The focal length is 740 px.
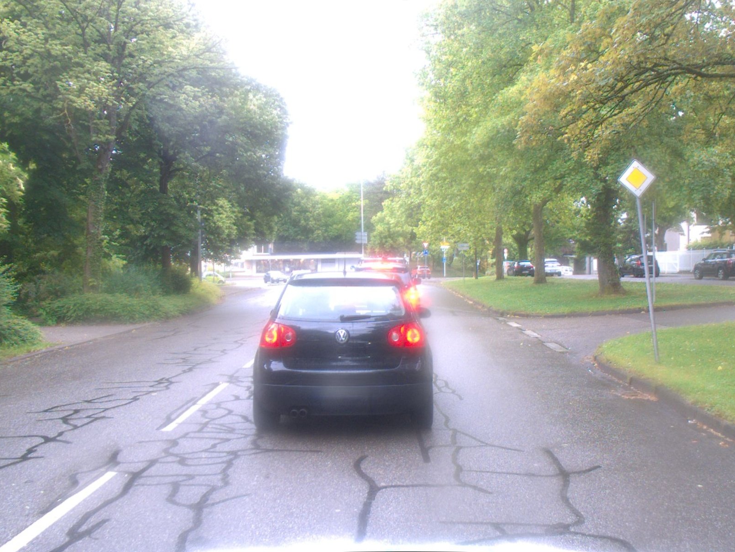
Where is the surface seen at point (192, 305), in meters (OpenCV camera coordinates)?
(-6.68, 1.07, 28.74)

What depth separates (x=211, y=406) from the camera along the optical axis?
859 centimetres

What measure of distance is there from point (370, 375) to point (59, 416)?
12.6 feet

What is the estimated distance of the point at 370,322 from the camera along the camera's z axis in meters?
6.58

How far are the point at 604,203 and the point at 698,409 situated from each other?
19002 millimetres

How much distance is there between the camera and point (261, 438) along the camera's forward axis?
664 centimetres

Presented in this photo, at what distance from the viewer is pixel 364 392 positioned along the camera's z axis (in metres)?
6.47

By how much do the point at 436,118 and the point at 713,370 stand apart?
2974 centimetres

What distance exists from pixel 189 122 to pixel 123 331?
9988 mm

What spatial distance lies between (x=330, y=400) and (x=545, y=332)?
1187 centimetres

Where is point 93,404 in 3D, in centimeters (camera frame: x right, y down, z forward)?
(-323, 145, 895)

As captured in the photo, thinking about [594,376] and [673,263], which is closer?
[594,376]

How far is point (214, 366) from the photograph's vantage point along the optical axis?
39.1 ft

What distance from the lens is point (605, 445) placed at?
21.8 feet

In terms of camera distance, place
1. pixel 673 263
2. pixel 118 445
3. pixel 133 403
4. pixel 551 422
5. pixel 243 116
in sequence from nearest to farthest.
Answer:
pixel 118 445 < pixel 551 422 < pixel 133 403 < pixel 243 116 < pixel 673 263

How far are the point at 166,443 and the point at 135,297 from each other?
1919 centimetres

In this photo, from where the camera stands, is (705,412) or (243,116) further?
(243,116)

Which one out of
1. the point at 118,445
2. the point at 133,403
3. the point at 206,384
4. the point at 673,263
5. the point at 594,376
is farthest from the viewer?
the point at 673,263

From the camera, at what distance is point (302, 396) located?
6.49 meters

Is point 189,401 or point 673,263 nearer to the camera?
point 189,401

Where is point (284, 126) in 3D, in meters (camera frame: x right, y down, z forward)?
(-3.53, -6.04, 31.63)

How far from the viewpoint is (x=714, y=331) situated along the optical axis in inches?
541

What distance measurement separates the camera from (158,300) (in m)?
24.6
